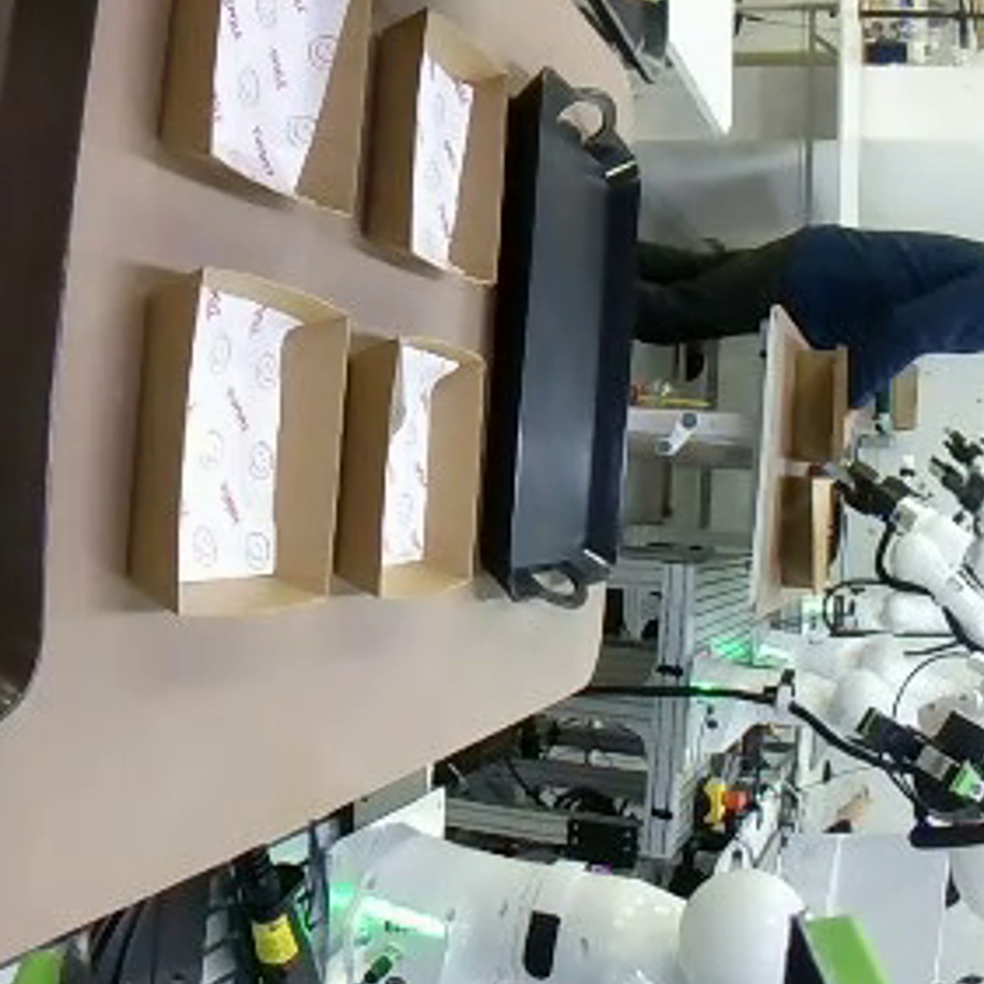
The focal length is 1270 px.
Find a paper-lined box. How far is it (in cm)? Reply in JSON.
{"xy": [232, 527], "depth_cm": 59.8}
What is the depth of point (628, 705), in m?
2.685
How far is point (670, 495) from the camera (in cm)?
344.3
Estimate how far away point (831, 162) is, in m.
3.937
